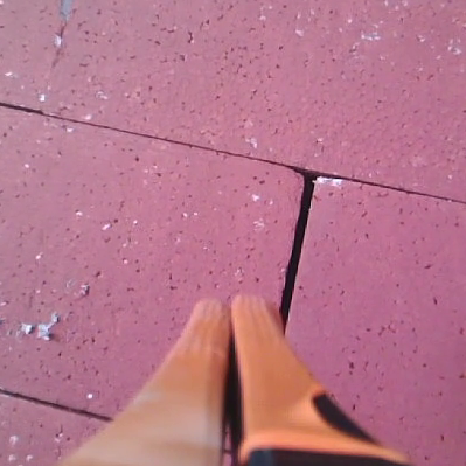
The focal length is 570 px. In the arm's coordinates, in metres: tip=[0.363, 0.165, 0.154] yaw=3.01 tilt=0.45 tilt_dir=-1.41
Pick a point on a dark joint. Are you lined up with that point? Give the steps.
Dark joint: pixel (297, 236)
Going straight down, the gripper lands at: (268, 285)
Offset right in the image ≈ 0.012 m
Offset up in the image ≈ 0.021 m
Image right, in the arm's axes = (cos(yaw), sin(yaw)) = (cos(3.01), sin(3.01)) = (-0.991, 0.131)
Image up, in the arm's axes = (-sin(yaw), cos(yaw)) = (-0.131, -0.991)
Move = offset right · image right + offset up · image up = 0.012 · (-0.991, 0.131) + 0.021 · (-0.131, -0.991) = (-0.015, -0.019) m
New position = tip + move = (0.363, 0.165) + (-0.015, -0.019) = (0.348, 0.146) m
Length of the move = √((-0.015)² + (-0.019)²) = 0.024 m
Lined up (within 0.02 m)? 0.024 ≥ 0.02, so no
